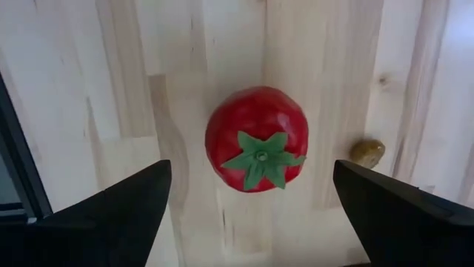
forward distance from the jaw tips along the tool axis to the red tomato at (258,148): 2.9 cm.
